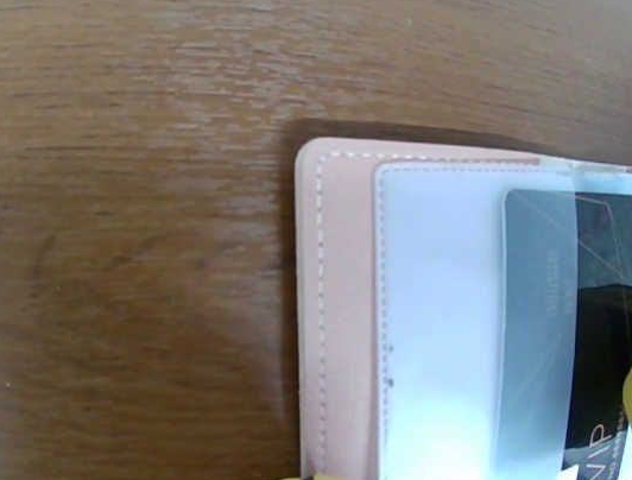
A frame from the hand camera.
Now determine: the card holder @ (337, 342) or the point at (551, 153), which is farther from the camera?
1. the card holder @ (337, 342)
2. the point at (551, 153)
2
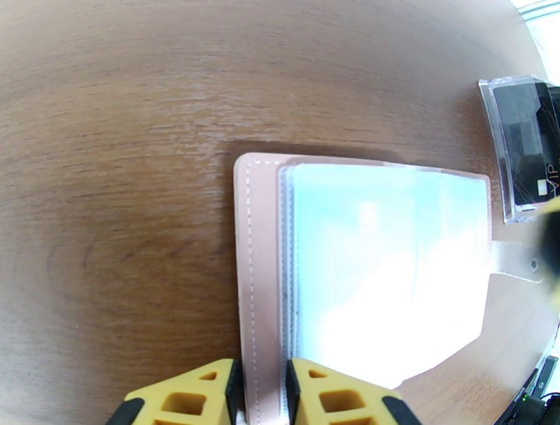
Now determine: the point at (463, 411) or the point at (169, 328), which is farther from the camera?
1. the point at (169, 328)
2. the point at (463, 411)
2
